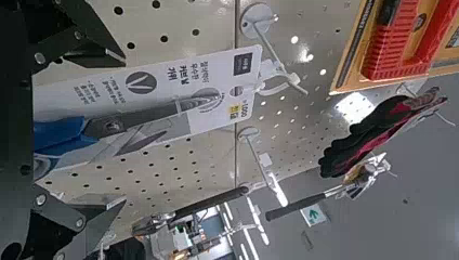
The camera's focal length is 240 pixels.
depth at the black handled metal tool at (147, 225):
10 inches
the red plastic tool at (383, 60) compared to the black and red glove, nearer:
the red plastic tool
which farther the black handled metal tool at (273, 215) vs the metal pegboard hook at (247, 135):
the black handled metal tool
